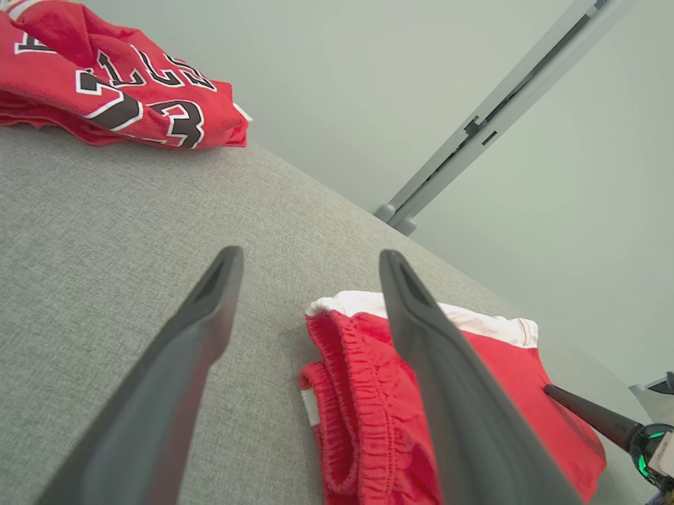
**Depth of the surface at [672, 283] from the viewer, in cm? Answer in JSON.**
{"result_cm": 92.6}

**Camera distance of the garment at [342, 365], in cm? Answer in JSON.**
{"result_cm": 20.3}

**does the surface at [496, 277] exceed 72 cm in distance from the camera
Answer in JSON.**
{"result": true}

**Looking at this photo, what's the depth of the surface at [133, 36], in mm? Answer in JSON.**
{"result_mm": 281}

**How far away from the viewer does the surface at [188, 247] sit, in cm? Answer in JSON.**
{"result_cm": 23.1}

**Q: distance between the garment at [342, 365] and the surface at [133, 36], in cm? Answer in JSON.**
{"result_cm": 33.1}

